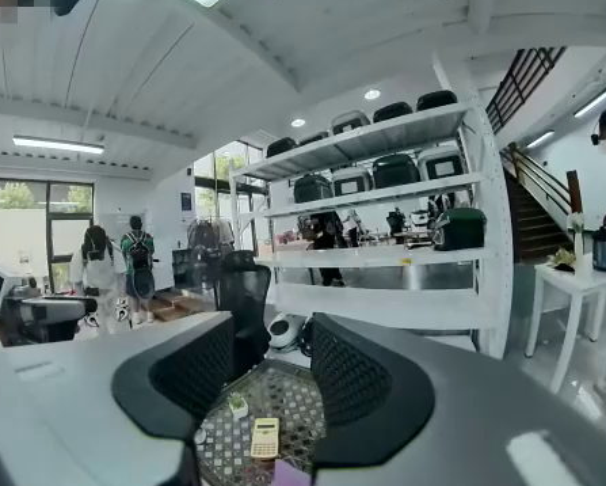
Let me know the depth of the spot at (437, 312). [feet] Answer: Roughly 4.1 ft.
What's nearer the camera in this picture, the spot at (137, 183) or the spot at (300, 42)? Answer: The spot at (300, 42).
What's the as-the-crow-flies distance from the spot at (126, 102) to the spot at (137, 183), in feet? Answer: Roughly 8.3 ft.
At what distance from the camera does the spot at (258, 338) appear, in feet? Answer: Roughly 4.2 ft.
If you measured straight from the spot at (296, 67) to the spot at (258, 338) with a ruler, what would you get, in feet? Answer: Roughly 8.0 ft.
